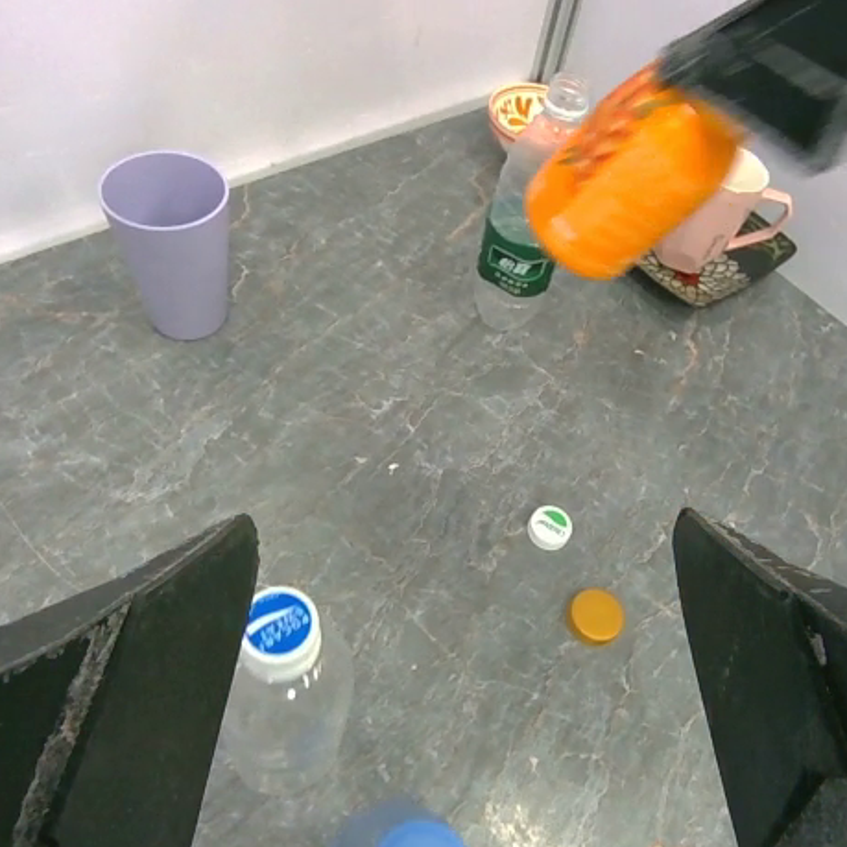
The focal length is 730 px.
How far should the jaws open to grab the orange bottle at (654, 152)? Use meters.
It measures about 0.060 meters.
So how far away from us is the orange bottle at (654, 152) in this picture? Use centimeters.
It's 28.4 centimeters away.
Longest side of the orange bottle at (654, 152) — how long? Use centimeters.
It comes to about 8.8 centimeters.
